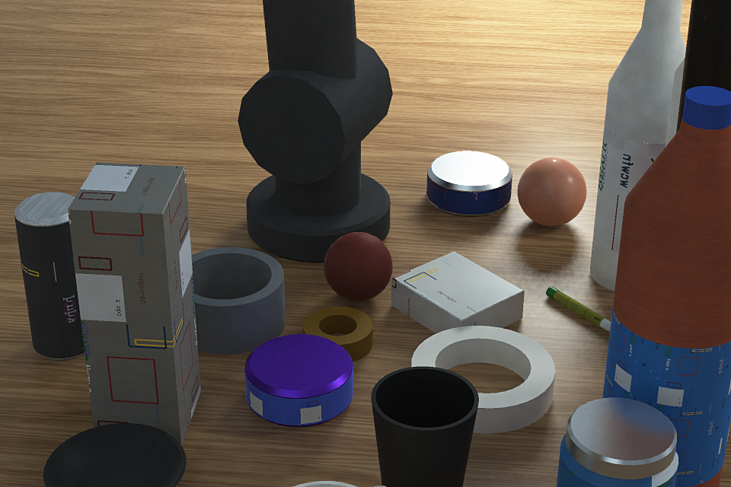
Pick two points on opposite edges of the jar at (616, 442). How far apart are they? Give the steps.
Physical size ≈ 7.1 cm
Edge pixels: (561, 442), (676, 442)
Size in the image = 676 − 561 = 115 px
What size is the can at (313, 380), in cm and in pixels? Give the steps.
Physical size ≈ 8.3 cm
Edge pixels: (245, 380), (352, 380)
Size in the image = 352 − 245 = 107 px
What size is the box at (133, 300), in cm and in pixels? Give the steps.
Physical size ≈ 19.5 cm
Edge pixels: (124, 164), (142, 423)
Size in the image = √((142 − 124)² + (423 − 164)²) = 260 px
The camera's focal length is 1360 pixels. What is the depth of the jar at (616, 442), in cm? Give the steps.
Depth = focal length × physical size / size in the image = 1360 × 7.1 / 115 = 84.0 cm
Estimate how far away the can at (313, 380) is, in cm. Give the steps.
Depth = focal length × physical size / size in the image = 1360 × 8.3 / 107 = 105.5 cm
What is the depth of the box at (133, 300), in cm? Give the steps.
Depth = focal length × physical size / size in the image = 1360 × 19.5 / 260 = 102.0 cm
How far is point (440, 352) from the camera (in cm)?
109.3
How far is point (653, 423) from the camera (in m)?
0.853
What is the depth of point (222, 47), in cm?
172.6
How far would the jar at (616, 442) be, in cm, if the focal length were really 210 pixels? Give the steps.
Depth = focal length × physical size / size in the image = 210 × 7.1 / 115 = 13.0 cm
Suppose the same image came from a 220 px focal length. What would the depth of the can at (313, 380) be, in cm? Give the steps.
Depth = focal length × physical size / size in the image = 220 × 8.3 / 107 = 17.1 cm
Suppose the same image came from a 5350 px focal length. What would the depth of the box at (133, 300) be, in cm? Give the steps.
Depth = focal length × physical size / size in the image = 5350 × 19.5 / 260 = 401.2 cm
